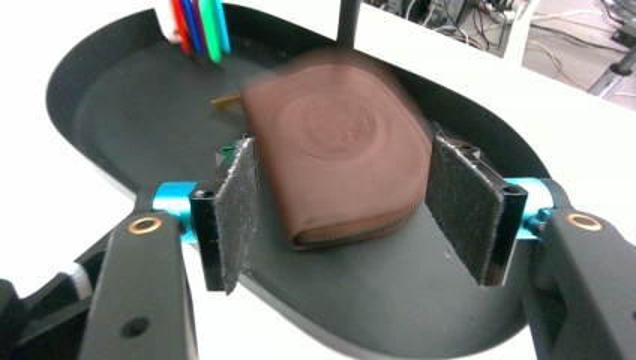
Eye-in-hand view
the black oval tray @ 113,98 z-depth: 22.0 cm
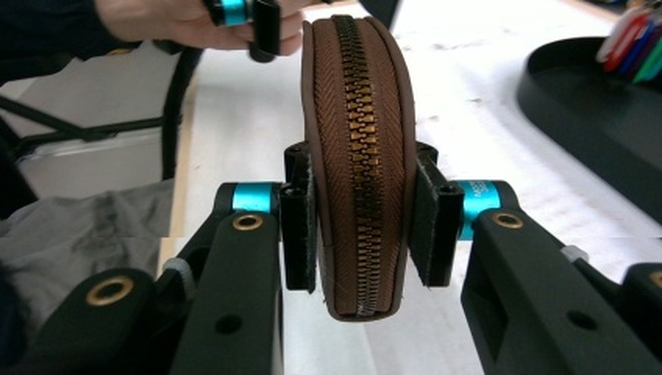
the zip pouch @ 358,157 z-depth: 9.2 cm
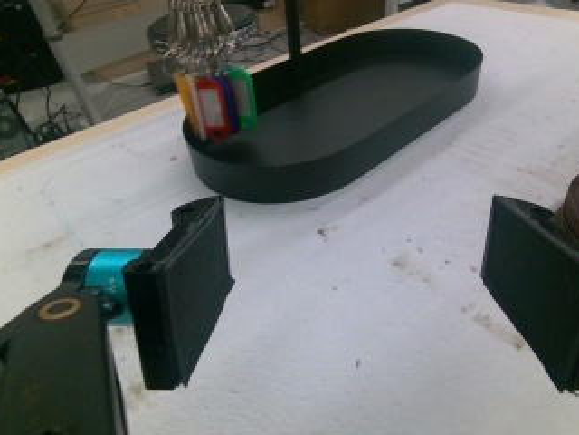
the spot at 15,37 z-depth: 218.4 cm
